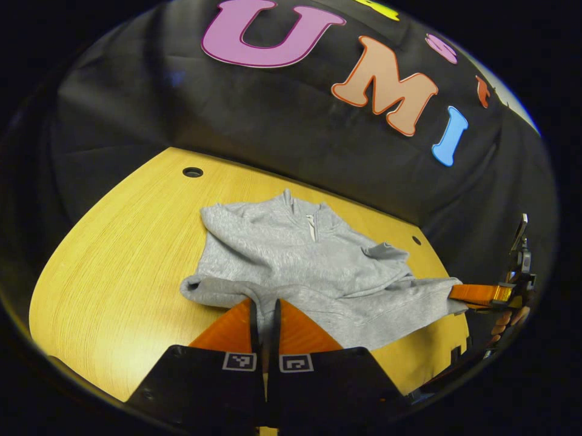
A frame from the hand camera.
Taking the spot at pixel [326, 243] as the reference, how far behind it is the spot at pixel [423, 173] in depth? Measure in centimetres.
15.3 centimeters.
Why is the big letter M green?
The big M isn't green; it's orange-brown.
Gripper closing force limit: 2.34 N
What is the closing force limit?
2.34 N
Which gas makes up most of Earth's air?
Nitrogen
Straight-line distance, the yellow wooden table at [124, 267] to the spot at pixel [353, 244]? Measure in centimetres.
42.8 centimeters.
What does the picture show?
A fisheye view from a gripper shows a grey garment on a light wooden table, with dark fabric and colourful letters behind it and a second gripper at the right.
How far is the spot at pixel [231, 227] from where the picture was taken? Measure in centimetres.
29.6 centimeters.
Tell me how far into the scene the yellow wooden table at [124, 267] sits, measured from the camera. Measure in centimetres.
18.6 centimeters.
